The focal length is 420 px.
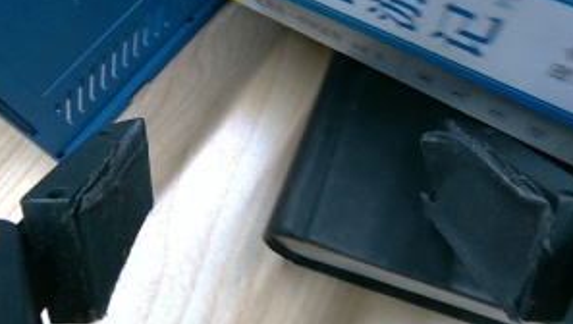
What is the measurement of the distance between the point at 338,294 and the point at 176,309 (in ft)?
0.179

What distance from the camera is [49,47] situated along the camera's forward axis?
14.5 cm

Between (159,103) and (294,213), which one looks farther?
(159,103)

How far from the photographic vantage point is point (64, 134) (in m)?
0.168

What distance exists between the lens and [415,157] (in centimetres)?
11.7

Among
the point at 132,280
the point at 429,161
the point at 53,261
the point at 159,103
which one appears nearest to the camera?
the point at 53,261

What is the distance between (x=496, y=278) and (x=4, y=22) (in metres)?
0.154

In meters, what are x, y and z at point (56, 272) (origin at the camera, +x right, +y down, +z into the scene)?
(-0.040, 0.019, 0.070)

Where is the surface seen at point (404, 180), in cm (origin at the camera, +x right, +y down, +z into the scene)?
(3.1, 0.5, 11.4)

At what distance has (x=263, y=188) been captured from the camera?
15.7 centimetres

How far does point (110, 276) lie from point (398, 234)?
6.9 cm

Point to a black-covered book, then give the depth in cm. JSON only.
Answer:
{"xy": [377, 205], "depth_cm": 11.2}

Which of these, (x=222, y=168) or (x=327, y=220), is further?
(x=222, y=168)

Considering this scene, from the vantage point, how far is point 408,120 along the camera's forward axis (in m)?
0.122

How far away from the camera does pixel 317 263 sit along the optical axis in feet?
0.465

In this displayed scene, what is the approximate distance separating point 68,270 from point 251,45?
137 mm

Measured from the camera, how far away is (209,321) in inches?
5.43

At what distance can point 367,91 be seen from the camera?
0.417 feet
